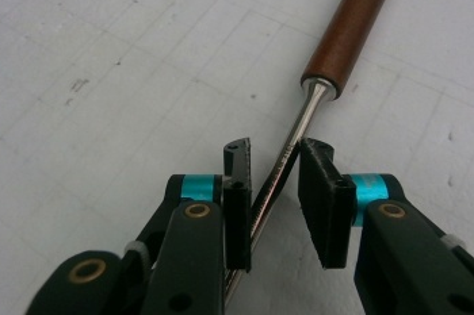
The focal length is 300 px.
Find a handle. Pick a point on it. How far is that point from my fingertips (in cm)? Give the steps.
Where the fingertips would meet: at (268, 169), depth ≈ 11.2 cm
Handle: at (332, 62), depth ≈ 10.3 cm
Forward = object depth - fingertip depth = 10.3 - 11.2 = -0.9 cm
Right of the fingertips ≈ 2.2 cm
Down from the fingertips ≈ -3.8 cm
Distance = √(forward² + right² + down²) = √((-0.9)² + 2.2² + (-3.8)²) = 4.5 cm
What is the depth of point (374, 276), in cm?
6.4
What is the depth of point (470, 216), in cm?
10.4
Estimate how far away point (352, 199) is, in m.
0.07
